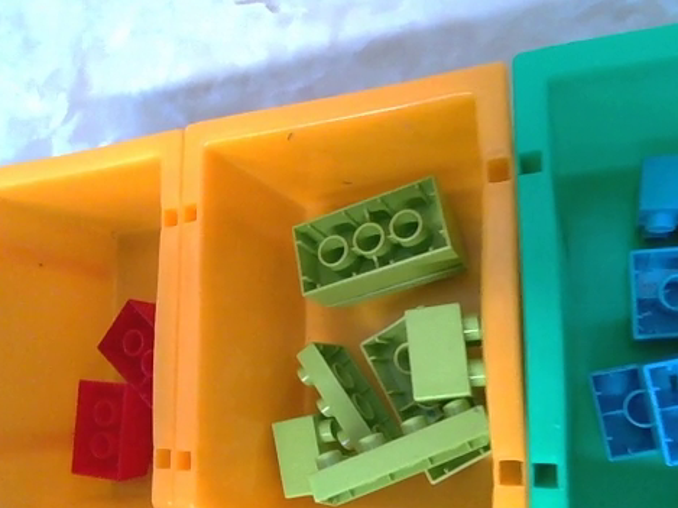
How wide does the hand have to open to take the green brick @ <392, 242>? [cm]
3.8

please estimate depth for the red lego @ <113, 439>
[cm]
28.4

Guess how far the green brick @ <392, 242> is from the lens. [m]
0.231

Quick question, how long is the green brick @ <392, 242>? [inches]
2.6

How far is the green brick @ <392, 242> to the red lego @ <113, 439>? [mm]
174

